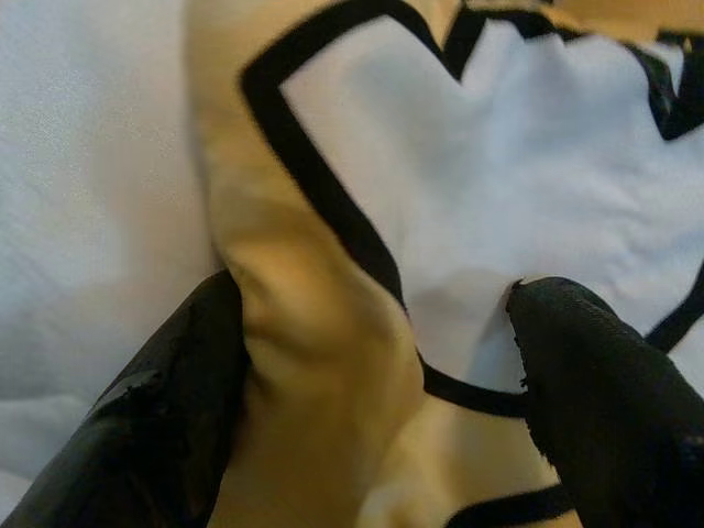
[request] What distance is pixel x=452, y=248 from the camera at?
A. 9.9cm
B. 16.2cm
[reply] A. 9.9cm
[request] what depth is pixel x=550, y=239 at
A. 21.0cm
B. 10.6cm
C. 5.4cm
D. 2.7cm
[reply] B. 10.6cm
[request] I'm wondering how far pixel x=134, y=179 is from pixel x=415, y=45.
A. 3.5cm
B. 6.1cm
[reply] B. 6.1cm
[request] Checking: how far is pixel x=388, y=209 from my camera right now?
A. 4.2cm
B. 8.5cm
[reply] B. 8.5cm
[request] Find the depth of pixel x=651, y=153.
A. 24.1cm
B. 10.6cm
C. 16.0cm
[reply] B. 10.6cm
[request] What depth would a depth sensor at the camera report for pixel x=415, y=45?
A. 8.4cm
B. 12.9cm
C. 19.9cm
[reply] A. 8.4cm
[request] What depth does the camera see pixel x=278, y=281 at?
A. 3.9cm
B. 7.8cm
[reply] B. 7.8cm
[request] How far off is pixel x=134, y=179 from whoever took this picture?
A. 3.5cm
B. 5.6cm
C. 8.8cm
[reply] C. 8.8cm
